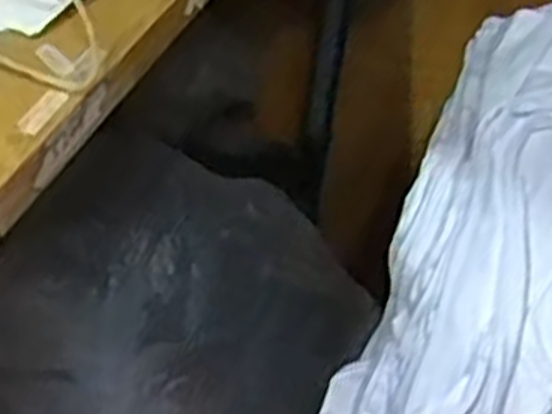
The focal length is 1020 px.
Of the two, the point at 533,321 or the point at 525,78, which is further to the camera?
the point at 525,78

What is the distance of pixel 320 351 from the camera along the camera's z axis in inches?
42.52

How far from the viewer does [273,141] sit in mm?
1315

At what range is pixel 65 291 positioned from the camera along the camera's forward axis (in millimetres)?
949

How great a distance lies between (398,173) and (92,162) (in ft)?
1.69

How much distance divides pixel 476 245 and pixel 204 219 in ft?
1.49

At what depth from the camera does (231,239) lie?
3.575ft

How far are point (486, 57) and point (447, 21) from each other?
0.52 meters

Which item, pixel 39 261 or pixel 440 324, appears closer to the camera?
pixel 440 324

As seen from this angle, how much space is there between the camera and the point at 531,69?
2.531 feet

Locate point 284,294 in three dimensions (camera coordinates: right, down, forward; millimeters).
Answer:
(8, 92, 1087)

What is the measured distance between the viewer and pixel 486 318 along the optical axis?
669 mm

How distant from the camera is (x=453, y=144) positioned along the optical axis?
73.6 cm

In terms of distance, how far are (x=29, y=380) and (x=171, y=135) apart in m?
0.47

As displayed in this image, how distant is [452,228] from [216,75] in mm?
649

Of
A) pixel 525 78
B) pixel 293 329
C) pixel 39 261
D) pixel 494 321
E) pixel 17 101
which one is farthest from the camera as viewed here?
pixel 293 329

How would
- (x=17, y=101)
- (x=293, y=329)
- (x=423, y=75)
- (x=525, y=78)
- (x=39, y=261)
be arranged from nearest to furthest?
1. (x=17, y=101)
2. (x=525, y=78)
3. (x=39, y=261)
4. (x=293, y=329)
5. (x=423, y=75)

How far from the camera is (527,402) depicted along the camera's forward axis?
2.110ft

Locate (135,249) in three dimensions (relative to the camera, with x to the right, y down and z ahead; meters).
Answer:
(-0.136, 0.042, 0.986)

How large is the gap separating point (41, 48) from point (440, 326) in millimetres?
308

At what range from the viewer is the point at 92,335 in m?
0.97

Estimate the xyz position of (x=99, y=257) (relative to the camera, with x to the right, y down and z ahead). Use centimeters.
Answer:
(-16.8, 4.8, 96.3)
